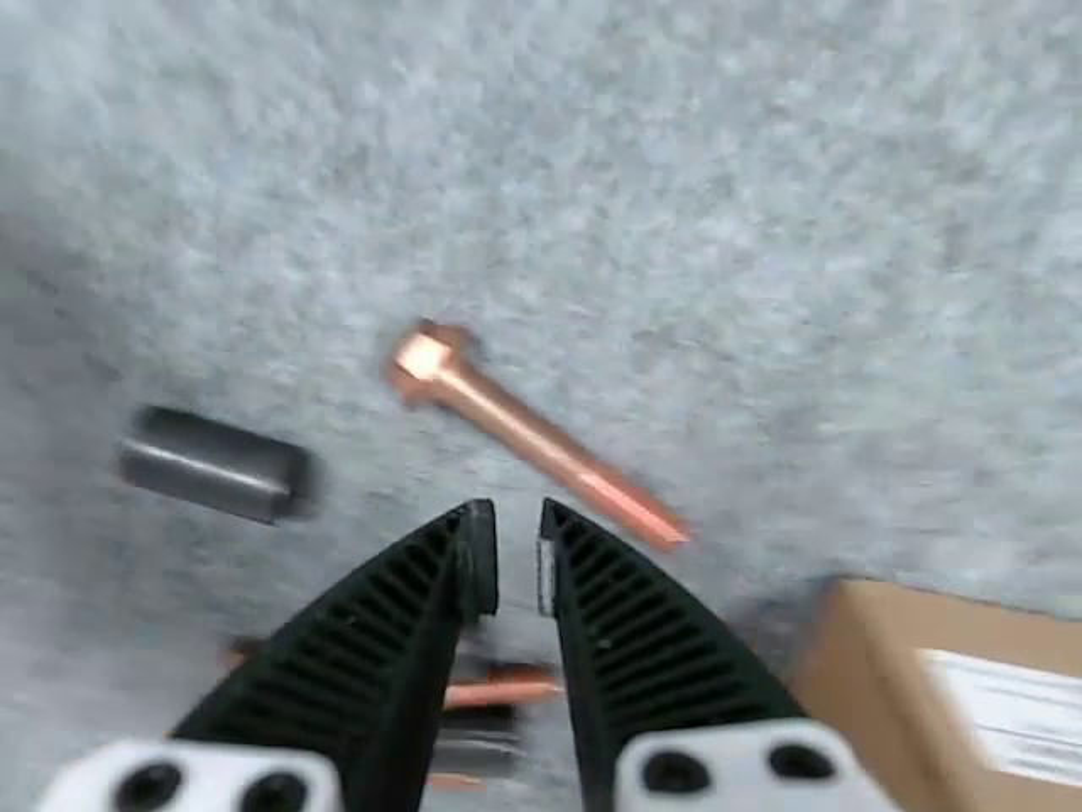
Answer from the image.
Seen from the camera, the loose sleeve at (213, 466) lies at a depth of 15.6 centimetres.
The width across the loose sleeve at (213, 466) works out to 1.7 centimetres.
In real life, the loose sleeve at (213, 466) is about 4.1 centimetres long.
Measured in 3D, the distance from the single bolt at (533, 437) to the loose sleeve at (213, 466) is 6.5 centimetres.
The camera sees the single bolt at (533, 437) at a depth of 15.3 centimetres.
